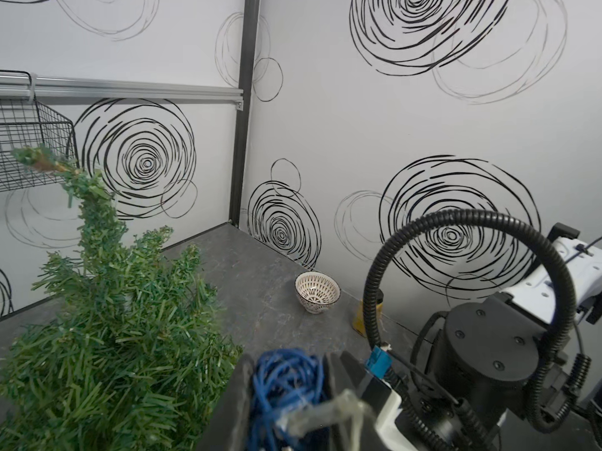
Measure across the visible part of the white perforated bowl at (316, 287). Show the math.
Physical span ≈ 10.4 cm
Edge pixels: (300, 275), (330, 305)
Span in the image = √((330 - 300)² + (305 - 275)²) = 42 px
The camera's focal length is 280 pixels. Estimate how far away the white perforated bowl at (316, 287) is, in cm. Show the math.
Distance = focal length × physical span / span in the image = 280 × 10.4 / 42 = 69.3 cm
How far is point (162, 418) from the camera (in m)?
0.181
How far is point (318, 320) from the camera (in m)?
0.676
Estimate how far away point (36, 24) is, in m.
0.481
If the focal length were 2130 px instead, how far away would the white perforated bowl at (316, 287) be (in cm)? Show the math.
Distance = focal length × physical span / span in the image = 2130 × 10.4 / 42 = 527.4 cm
